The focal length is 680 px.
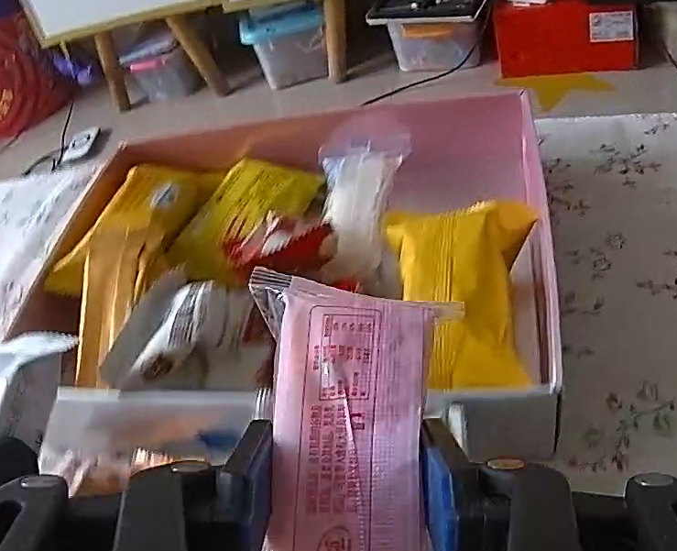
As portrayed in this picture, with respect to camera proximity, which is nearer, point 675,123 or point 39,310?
point 39,310

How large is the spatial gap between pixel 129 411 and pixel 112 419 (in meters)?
0.014

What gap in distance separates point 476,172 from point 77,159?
1000 millimetres

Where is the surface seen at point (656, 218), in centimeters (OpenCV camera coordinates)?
(16.2, -2.9, 32.2)

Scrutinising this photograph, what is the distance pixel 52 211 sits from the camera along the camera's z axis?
466 mm

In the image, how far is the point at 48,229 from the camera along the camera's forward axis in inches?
17.78

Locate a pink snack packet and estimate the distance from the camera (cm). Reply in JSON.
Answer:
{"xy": [351, 452], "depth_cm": 12.4}

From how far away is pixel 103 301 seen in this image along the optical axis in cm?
31.3

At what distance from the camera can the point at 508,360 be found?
0.806ft

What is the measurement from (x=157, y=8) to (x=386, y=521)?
1.126 meters

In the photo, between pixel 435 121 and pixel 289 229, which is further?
pixel 435 121

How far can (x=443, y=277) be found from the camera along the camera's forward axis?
266 mm

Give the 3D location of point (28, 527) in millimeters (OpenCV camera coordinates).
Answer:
(-38, 31, 74)

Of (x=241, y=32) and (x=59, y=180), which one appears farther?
(x=241, y=32)

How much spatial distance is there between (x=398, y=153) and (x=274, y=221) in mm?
99

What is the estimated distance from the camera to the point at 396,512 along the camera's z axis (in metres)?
0.120

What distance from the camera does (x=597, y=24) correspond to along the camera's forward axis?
94.5cm

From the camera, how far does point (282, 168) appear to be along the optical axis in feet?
1.261
